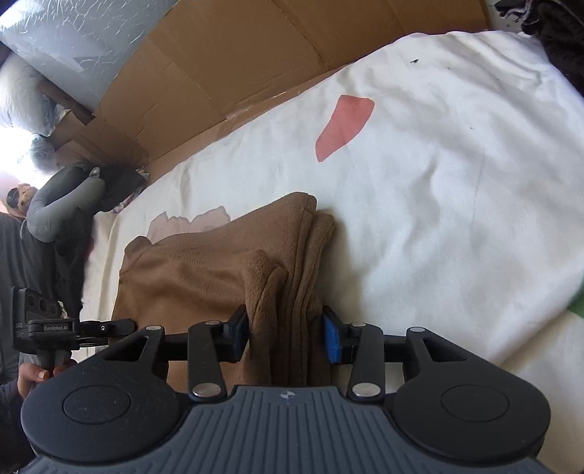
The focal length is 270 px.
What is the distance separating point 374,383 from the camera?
0.058 meters

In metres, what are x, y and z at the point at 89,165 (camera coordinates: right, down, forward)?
(-0.569, -0.235, 0.595)

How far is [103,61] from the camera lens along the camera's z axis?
1.116ft

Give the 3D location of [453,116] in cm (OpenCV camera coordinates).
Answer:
(11.3, -9.1, 14.7)

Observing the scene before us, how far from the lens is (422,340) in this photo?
0.077 m

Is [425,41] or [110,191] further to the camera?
[110,191]

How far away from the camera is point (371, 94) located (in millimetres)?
205

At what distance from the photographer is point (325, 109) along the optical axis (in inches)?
9.24

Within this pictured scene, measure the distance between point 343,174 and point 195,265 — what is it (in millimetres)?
120

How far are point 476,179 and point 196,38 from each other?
0.383m

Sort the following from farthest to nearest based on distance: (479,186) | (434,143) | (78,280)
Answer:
(78,280) → (434,143) → (479,186)

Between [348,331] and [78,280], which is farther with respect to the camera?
[78,280]

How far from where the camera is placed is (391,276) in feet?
0.452

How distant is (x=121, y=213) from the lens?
0.485 metres

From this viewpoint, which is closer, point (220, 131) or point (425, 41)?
point (425, 41)

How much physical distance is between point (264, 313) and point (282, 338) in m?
0.016

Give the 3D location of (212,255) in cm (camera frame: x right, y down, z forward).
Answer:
(-5.0, 0.5, 17.2)

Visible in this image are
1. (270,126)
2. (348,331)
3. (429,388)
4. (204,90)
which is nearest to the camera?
(429,388)

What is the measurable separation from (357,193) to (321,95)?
0.473 ft

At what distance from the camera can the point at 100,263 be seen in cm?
43.7

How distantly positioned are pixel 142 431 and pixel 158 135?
608 mm

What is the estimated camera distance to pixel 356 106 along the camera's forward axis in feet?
0.692

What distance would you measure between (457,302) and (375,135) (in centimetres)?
13.4
